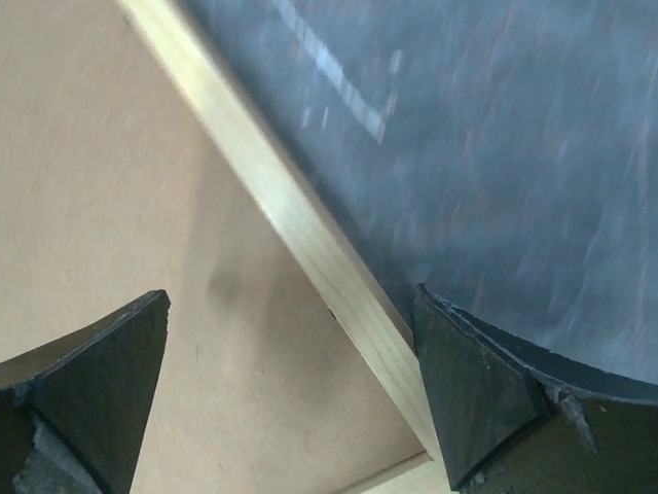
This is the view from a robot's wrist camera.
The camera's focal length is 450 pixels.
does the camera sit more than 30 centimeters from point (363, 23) nope
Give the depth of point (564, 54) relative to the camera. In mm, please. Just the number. 137
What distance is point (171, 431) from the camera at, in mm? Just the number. 185
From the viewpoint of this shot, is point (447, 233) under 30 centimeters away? yep
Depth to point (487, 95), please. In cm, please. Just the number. 14.3
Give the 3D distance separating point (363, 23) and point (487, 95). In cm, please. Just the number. 4.7
